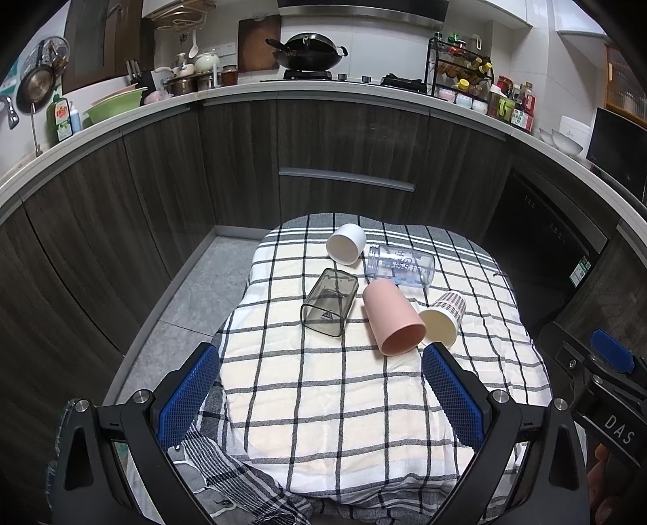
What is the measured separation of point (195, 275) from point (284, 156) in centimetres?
72.2

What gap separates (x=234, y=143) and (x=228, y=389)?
3.378 ft

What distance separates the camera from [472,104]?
0.847 meters

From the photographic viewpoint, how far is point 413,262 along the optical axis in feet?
1.376

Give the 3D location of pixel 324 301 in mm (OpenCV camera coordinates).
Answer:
(6, 42, 390)

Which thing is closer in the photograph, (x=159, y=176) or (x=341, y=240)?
(x=341, y=240)

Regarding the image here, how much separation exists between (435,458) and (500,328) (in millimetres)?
292

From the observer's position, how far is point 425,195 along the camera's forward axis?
99.4 centimetres

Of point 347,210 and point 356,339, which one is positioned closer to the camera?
point 356,339

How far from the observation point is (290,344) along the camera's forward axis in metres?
0.365

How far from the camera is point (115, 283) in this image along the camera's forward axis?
627mm

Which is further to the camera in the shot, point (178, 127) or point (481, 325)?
point (178, 127)

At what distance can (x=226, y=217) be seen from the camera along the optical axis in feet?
4.120

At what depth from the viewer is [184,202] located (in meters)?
0.968

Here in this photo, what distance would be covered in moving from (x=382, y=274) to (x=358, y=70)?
1.313 m

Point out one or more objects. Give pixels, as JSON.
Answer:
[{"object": "green basin", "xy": [115, 106]}]

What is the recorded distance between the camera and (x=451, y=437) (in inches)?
9.93

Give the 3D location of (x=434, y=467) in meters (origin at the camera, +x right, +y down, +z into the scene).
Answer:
(0.148, 0.251, 0.224)
